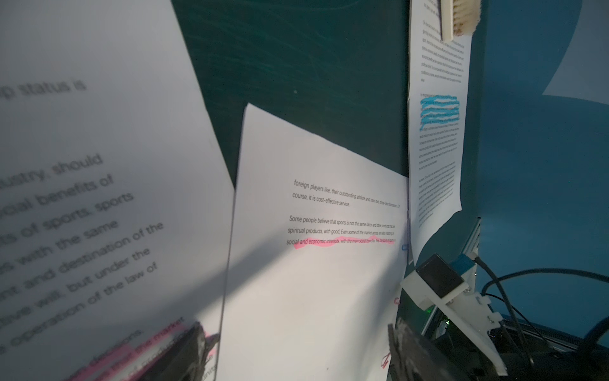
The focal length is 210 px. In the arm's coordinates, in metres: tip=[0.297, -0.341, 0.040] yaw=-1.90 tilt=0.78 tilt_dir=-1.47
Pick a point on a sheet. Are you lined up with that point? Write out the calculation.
Sheet: at (117, 191)
Spot straight below the gripper: (266, 300)
Offset right in the picture: about -0.055 m
Offset up in the picture: about 0.059 m
Picture right, in the arm's axes = (cos(yaw), sin(yaw)) = (cos(-1.90), sin(-1.90)) = (-0.323, -0.946)
Picture up, in the arm's axes = (-sin(yaw), cos(yaw)) = (0.946, -0.323)
Move = offset right * picture right + offset up * picture up = -0.055 * (-0.323, -0.946) + 0.059 * (0.946, -0.323) = (0.074, 0.033) m
Goal = tip + move = (0.297, -0.341) + (0.074, 0.033) = (0.371, -0.308) m
Length of the move = sqrt(0.074^2 + 0.033^2) = 0.081 m
Lined up (within 0.02 m)? 0.081 >= 0.02, so no
